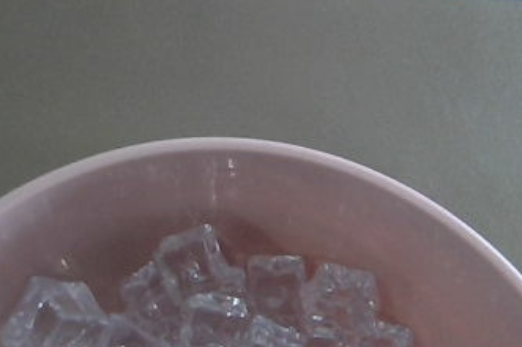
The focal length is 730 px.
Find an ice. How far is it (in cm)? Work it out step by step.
Location: (276, 278)
Endpoints: (275, 256), (275, 320)
Span in the image = 320 - 256 = 64 px
Actual span ≈ 2.1 cm
Depth = focal length · actual span / span in the image = 730 · 2.1 / 64 = 24.0 cm
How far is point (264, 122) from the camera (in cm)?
29.0
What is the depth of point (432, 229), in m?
0.19
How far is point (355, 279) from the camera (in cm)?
23.7
